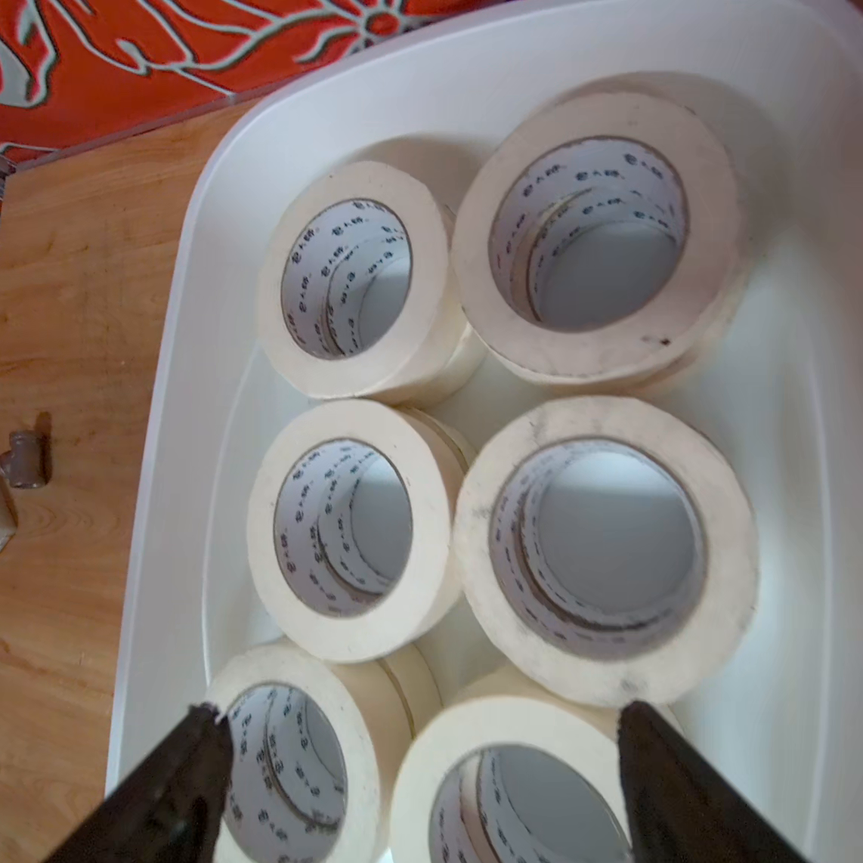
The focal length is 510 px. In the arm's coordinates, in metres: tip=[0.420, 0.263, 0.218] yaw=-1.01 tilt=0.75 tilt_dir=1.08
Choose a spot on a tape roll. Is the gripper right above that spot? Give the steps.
Tape roll: at (607, 650)
Where the gripper would land: (550, 627)
Error right in the picture ≈ 0.021 m
Error up in the picture ≈ -0.007 m
Picture right, in the arm's axes = (cos(yaw), sin(yaw)) = (cos(-1.01), sin(-1.01)) = (0.532, -0.847)
Picture up, in the arm's axes = (-sin(yaw), cos(yaw)) = (0.847, 0.532)
Move = error right × picture right + error up × picture up = 0.021 × (0.532, -0.847) + (-0.007) × (0.847, 0.532) = (0.005, -0.022) m
Goal = tip + move = (0.420, 0.263) + (0.005, -0.022) = (0.425, 0.241) m
Distance to move = √(0.005² + (-0.022)²) = 0.023 m
Lined up (within 0.02 m)? 0.023 ≥ 0.02, so no
